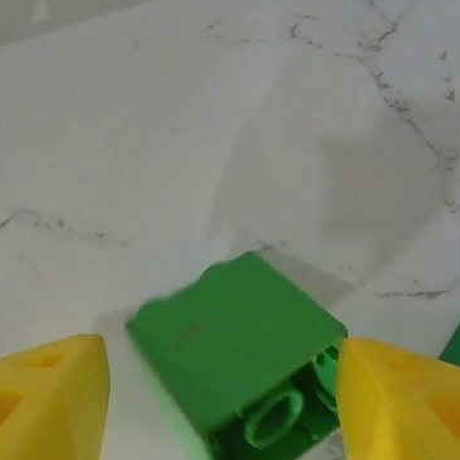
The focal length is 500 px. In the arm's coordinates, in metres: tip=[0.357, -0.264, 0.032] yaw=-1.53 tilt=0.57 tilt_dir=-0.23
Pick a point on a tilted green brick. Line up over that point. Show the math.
Tilted green brick: at (227, 343)
Spot straight below the gripper: (223, 362)
Gap right in the picture ≈ 0.000 m
Gap up in the picture ≈ 0.005 m
Picture right, in the arm's axes = (cos(yaw), sin(yaw)) = (cos(-1.53), sin(-1.53)) = (0.041, -0.999)
Picture up, in the arm's axes = (-sin(yaw), cos(yaw)) = (0.999, 0.041)
Move = gap right × picture right + gap up × picture up = 0.000 × (0.041, -0.999) + 0.005 × (0.999, 0.041) = (0.005, 0.000) m
Target = tip + move = (0.357, -0.264) + (0.005, 0.000) = (0.362, -0.264) m
Length of the move = √(0.005² + 0.000²) = 0.005 m
Lined up before moving (within 0.02 m)? 0.005 < 0.02, so yes
